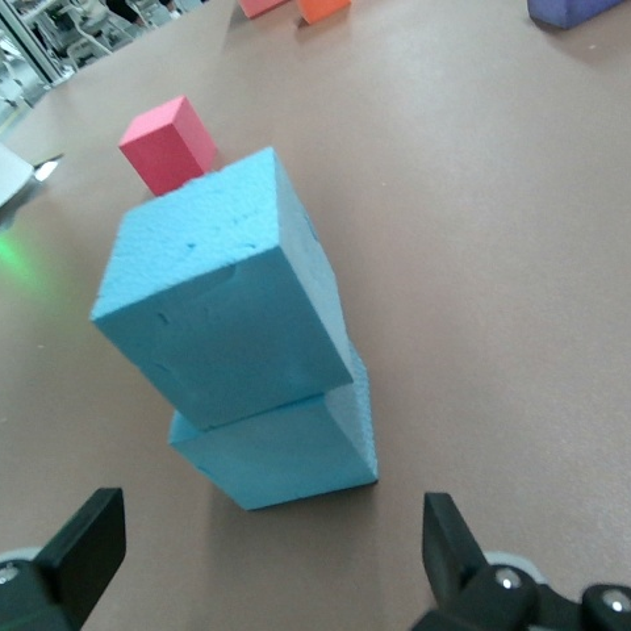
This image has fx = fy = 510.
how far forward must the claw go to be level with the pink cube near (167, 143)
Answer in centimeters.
~31.9cm
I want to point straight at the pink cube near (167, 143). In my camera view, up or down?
Up
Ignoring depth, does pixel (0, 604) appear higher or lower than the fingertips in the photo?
Lower
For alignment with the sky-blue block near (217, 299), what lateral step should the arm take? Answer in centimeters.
Left: 1.6cm
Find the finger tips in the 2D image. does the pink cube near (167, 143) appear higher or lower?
Higher
